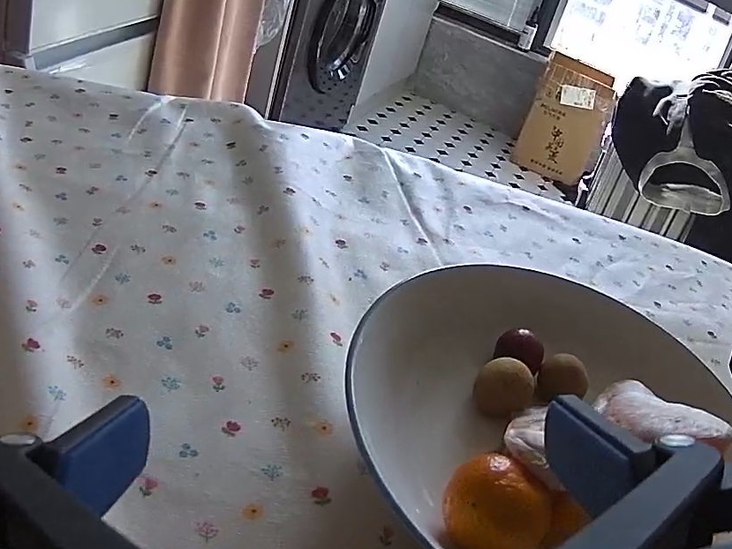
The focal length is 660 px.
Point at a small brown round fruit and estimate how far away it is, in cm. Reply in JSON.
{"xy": [501, 385], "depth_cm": 28.2}
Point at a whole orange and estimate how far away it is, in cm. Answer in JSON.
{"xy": [496, 508], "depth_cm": 20.7}
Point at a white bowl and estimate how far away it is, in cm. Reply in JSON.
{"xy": [418, 349], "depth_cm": 28.9}
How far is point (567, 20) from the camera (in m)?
2.600
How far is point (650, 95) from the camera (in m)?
1.138
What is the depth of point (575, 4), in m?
2.564
